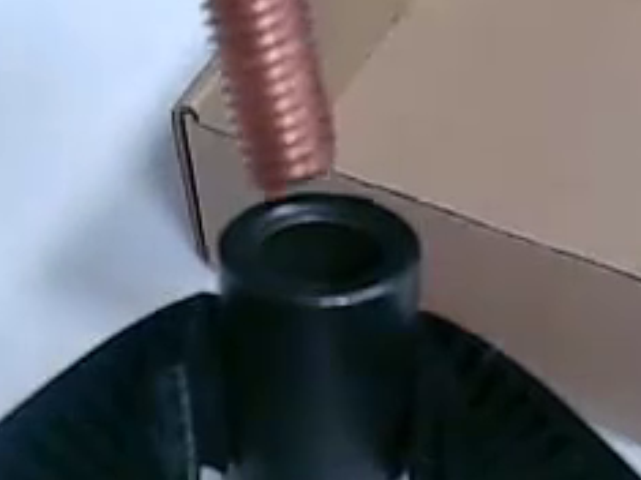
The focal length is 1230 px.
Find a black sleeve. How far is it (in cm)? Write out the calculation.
Pixel: (323, 353)
Opposite edges: (228, 390), (414, 392)
Apparent size = √((414 − 228)² + (392 − 390)²) = 186 px
True size ≈ 1.9 cm
Depth = focal length × true size / apparent size = 1230 × 1.9 / 186 = 12.6 cm
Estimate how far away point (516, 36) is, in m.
0.328
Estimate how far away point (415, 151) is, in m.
0.300
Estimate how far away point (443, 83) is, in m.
0.316
